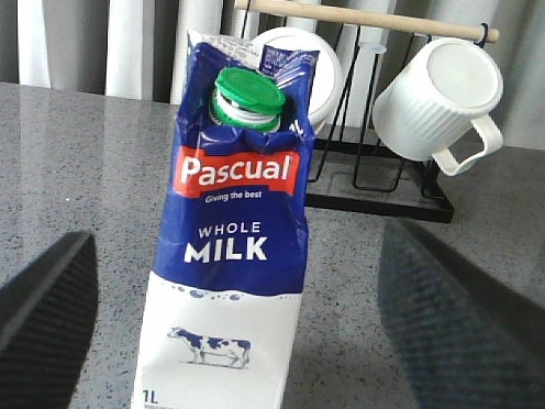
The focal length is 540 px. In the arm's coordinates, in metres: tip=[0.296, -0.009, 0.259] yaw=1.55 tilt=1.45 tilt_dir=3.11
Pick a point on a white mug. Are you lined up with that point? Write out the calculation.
White mug: pixel (442, 96)
Spot straight below the gripper: below the picture
Offset right in the picture ~ 0.172 m
Offset up in the picture ~ 0.311 m
Picture right, in the arm's axes = (cos(yaw), sin(yaw)) = (cos(1.55), sin(1.55)) = (0.021, 1.000)
Picture up, in the arm's axes = (-sin(yaw), cos(yaw)) = (-1.000, 0.021)
Move = offset right * picture right + offset up * picture up = 0.172 * (0.021, 1.000) + 0.311 * (-1.000, 0.021) = (-0.307, 0.179) m
Target = tip + move = (0.296, -0.009) + (-0.307, 0.179) = (-0.011, 0.170) m
Length of the move = sqrt((-0.307)**2 + 0.179**2) = 0.355 m
Lined up (within 0.02 m)? 0.355 >= 0.02, so no
